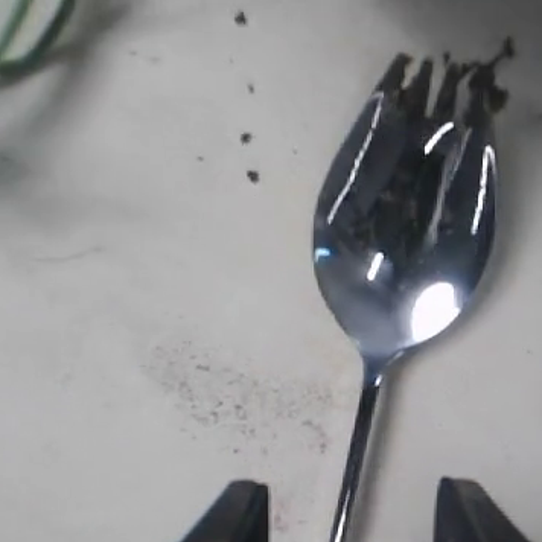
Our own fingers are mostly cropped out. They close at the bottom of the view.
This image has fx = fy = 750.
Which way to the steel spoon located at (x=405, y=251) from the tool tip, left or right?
I'm going with right.
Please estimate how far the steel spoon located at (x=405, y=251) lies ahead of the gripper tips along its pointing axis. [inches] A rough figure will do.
2 inches in the pointing direction.
